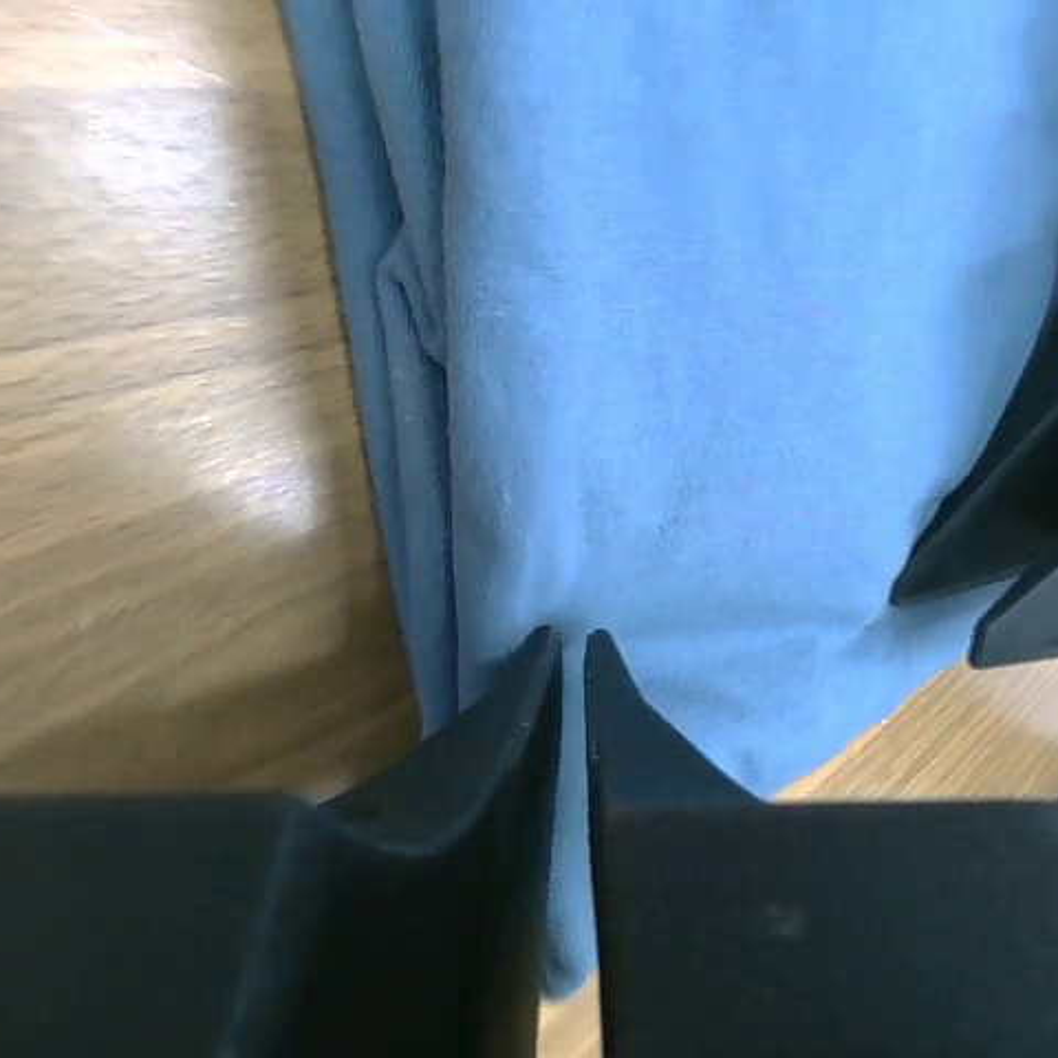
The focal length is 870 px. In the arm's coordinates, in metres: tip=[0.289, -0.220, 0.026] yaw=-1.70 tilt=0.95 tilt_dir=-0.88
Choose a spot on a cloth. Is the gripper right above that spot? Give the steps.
Cloth: at (699, 270)
Going straight down, the gripper lands at: (509, 611)
Error right in the image ≈ 0.035 m
Error up in the image ≈ 0.061 m
Image right, in the arm's axes = (cos(yaw), sin(yaw)) = (cos(-1.70), sin(-1.70)) = (-0.129, -0.992)
Image up, in the arm's axes = (-sin(yaw), cos(yaw)) = (0.992, -0.129)
Move = error right × image right + error up × image up = 0.035 × (-0.129, -0.992) + 0.061 × (0.992, -0.129) = (0.056, -0.043) m
New position = tip + move = (0.289, -0.220) + (0.056, -0.043) = (0.345, -0.263) m
Length of the move = √(0.056² + (-0.043)²) = 0.071 m
Lined up (within 0.02 m)? 0.071 ≥ 0.02, so no
